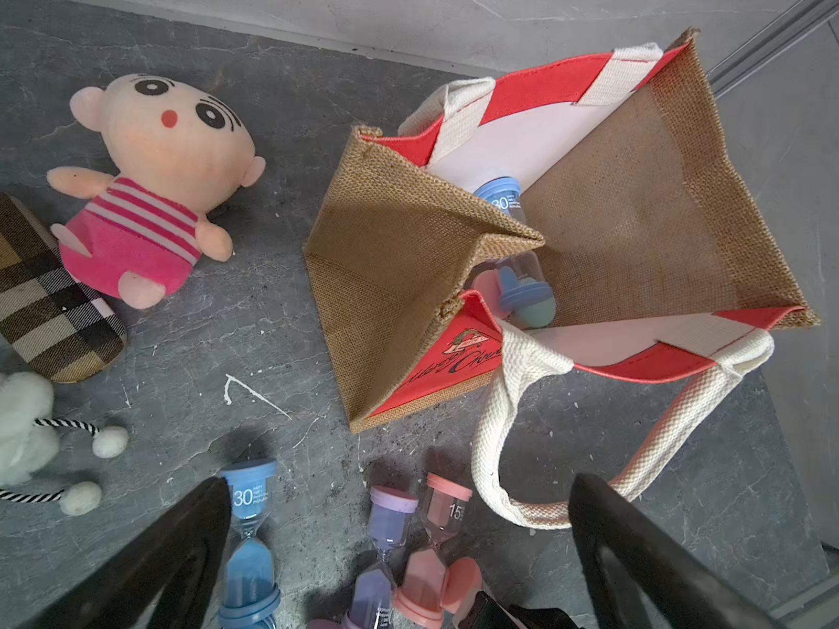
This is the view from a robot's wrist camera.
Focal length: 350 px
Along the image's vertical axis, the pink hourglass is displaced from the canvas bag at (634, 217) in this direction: down.
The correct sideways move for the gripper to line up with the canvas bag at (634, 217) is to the right.
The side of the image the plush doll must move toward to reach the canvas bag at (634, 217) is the right.
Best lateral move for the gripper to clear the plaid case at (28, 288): right.
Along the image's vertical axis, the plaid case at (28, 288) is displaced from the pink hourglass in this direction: up.
